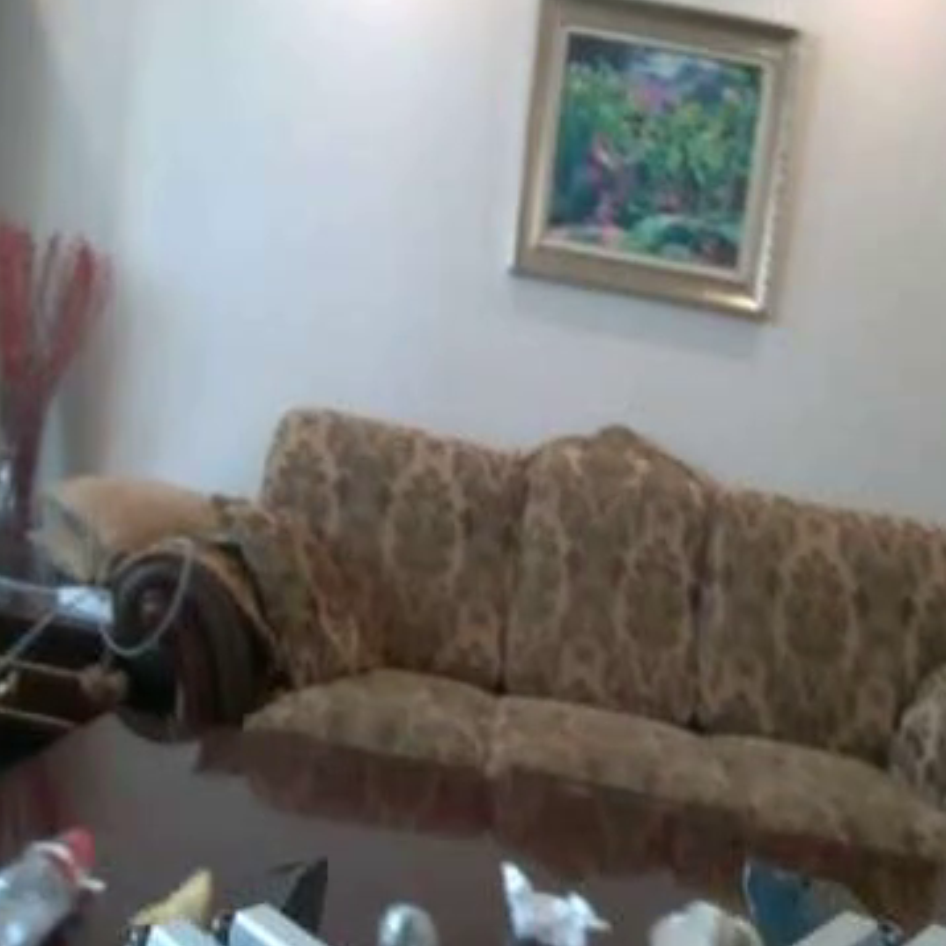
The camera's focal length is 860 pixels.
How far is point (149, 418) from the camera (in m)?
2.802
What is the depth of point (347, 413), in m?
2.529
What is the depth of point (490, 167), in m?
2.694
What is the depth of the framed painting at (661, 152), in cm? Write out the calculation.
Actual size ≈ 78.9 cm
Edge pixels: (529, 138), (787, 167)
Apparent size = √((787 - 529)² + (167 - 138)²) = 260 px
Depth = focal length × actual size / apparent size = 860 × 78.9 / 260 = 261.0 cm
